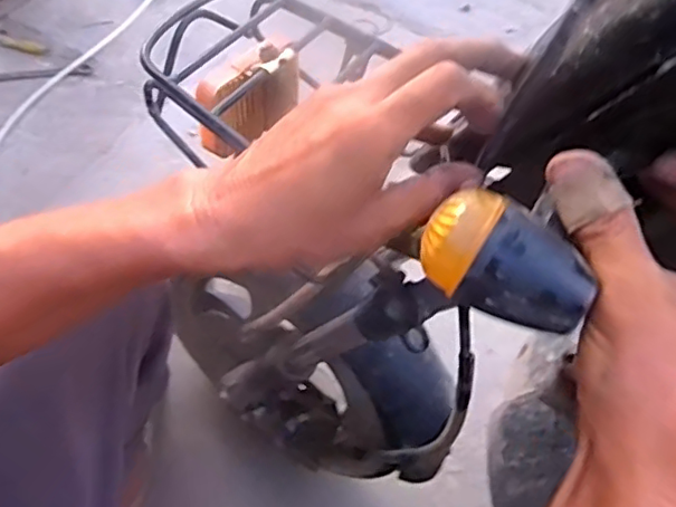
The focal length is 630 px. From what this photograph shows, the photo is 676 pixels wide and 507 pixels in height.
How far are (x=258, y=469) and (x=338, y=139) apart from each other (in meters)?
0.74

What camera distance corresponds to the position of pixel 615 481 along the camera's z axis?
10.21 inches

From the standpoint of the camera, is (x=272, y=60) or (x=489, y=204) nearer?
(x=489, y=204)

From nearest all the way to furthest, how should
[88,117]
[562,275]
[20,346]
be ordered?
[562,275]
[20,346]
[88,117]

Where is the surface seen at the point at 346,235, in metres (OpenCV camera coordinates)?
(0.004, -0.010, 0.306)

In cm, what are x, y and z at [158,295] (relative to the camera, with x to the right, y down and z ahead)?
(-14.2, 3.2, 49.3)

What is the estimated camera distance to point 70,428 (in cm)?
50.7

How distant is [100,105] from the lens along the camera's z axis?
1.26 metres

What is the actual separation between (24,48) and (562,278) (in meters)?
1.36

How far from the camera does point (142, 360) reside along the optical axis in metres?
0.55

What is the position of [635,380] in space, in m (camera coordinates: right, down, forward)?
(0.107, 0.045, 0.252)

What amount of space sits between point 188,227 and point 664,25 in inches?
8.67

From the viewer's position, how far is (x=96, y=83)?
128.0 centimetres

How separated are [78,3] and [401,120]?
4.325 feet

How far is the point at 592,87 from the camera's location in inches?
10.99

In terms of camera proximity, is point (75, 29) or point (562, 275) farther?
point (75, 29)

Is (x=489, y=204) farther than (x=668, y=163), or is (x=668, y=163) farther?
(x=668, y=163)

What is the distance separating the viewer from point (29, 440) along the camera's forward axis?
0.47 meters

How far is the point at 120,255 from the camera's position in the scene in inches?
12.10

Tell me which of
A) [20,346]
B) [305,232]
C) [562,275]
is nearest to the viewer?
[562,275]

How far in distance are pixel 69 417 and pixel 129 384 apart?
0.181 ft

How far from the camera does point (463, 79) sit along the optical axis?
278mm

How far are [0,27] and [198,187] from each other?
133.5 cm
